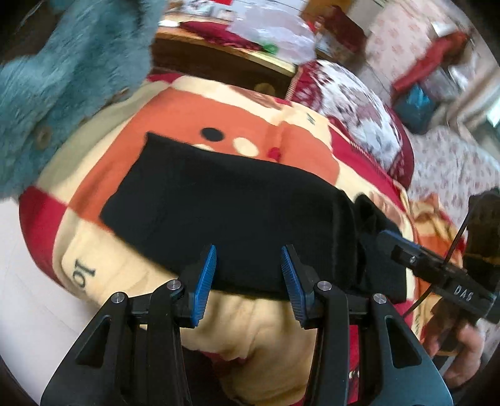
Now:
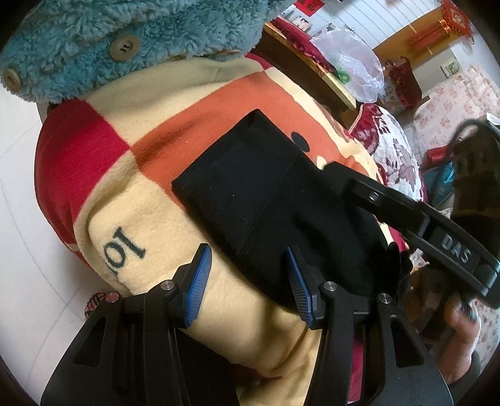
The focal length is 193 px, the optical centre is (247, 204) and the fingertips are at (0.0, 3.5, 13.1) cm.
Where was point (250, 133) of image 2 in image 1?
[146, 156]
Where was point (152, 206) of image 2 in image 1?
[92, 238]
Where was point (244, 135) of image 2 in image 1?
[142, 160]
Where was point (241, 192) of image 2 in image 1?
[142, 207]
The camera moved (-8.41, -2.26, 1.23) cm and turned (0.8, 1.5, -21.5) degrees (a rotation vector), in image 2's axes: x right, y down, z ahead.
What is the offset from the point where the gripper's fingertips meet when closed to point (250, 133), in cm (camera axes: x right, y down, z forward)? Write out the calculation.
Same point in image 1: (146, 156)
Lens distortion: too large to triangulate
Depth ≈ 15.9 cm
Right of the camera ≈ 0.3 cm
Down from the camera ≈ -6.2 cm
From the fingertips = (right, down, depth) − fingertips = (0.3, -6.2, 15.9) − (0.0, 3.5, 13.1) = (0.3, -9.7, 2.8) cm
If I closed now, would that point be between the fingertips? no
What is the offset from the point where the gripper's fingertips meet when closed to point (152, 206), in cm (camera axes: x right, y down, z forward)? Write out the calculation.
Same point in image 1: (92, 238)
Lens distortion: too large to triangulate
Depth ≈ 11.4 cm
Right of the camera ≈ -6.1 cm
Down from the camera ≈ 0.1 cm
From the fingertips = (right, down, depth) − fingertips = (-6.1, 0.1, 11.4) − (0.0, 3.5, 13.1) = (-6.1, -3.4, -1.7) cm
If I closed now, would that point be between the fingertips? no
